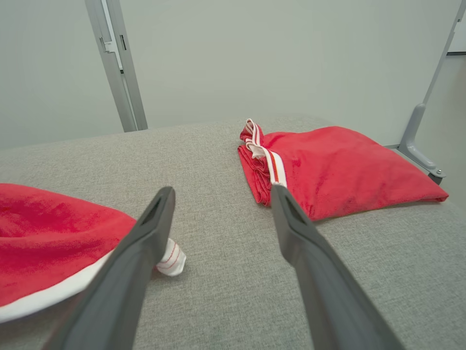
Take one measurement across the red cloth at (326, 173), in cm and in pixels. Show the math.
True span: about 21.8 cm
Endpoints: (242, 166), (434, 182)
Apparent span = sqrt((434 - 242)^2 + (182 - 166)^2) = 193 px
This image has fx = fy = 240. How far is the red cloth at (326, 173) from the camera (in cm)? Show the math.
Distance from the camera = focal length * true span / apparent span = 240 * 21.8 / 193 = 27.1 cm
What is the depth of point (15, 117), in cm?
66.8
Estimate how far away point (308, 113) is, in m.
0.80
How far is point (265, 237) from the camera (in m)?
0.22
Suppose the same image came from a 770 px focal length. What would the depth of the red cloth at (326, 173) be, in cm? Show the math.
Distance from the camera = focal length * true span / apparent span = 770 * 21.8 / 193 = 87.0 cm
